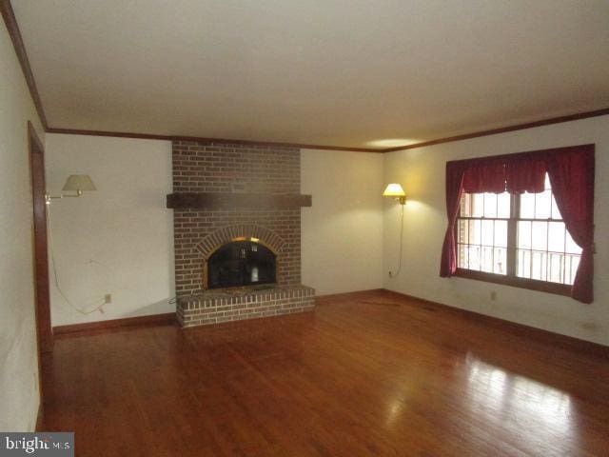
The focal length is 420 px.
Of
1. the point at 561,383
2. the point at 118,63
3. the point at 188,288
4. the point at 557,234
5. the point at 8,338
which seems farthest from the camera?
the point at 188,288

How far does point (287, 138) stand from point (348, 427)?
12.4ft

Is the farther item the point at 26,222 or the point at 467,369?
the point at 467,369

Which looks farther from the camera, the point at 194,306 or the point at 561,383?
the point at 194,306

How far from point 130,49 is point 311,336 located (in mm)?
3359

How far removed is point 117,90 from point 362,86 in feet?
6.23

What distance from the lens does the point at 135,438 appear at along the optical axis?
264 centimetres

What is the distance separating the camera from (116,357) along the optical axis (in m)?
4.07

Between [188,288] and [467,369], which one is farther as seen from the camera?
[188,288]

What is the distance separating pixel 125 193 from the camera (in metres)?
5.09

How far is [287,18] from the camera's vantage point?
2037mm

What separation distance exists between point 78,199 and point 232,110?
90.9 inches

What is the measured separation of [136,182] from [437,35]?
406 centimetres

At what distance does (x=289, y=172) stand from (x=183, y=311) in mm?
2442

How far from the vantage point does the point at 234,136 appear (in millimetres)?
5344

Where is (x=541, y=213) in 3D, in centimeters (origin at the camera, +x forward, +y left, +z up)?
(467, -267, 17)

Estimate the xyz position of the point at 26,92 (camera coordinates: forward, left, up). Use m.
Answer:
(2.80, 1.88, 0.92)

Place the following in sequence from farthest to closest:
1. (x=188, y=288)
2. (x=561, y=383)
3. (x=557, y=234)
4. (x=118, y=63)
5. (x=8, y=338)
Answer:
(x=188, y=288)
(x=557, y=234)
(x=561, y=383)
(x=118, y=63)
(x=8, y=338)

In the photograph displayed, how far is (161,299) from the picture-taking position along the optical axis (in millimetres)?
5340

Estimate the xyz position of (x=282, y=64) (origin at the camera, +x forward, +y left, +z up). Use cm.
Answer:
(267, 14, 105)

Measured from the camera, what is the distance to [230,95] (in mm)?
3391

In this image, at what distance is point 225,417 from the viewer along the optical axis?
2891 mm

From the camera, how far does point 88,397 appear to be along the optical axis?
3.22 metres
